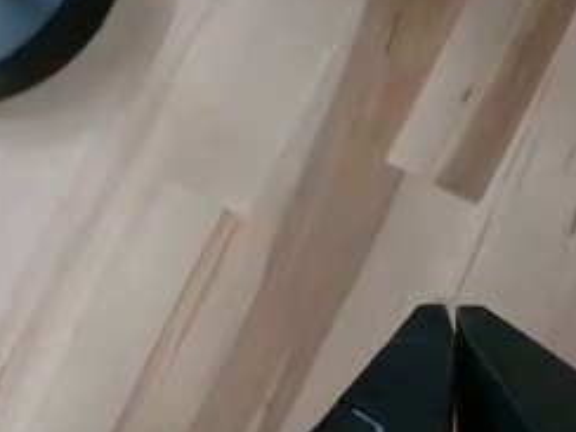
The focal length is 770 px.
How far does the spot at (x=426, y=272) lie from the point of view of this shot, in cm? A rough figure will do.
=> Maybe 30 centimetres.
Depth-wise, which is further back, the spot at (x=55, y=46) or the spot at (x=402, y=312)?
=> The spot at (x=55, y=46) is further away.
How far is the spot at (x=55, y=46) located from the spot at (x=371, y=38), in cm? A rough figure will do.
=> Around 15 centimetres.
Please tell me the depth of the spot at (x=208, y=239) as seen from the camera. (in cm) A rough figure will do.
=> Estimated at 34 centimetres.
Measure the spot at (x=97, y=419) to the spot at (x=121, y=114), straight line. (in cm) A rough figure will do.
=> Looks like 14 centimetres.
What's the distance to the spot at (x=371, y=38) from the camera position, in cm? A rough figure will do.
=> Somewhere near 33 centimetres.
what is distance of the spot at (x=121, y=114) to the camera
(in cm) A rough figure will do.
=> The camera is 37 centimetres from the spot at (x=121, y=114).
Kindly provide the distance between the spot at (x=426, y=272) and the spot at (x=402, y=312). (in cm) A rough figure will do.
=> My estimate is 2 centimetres.
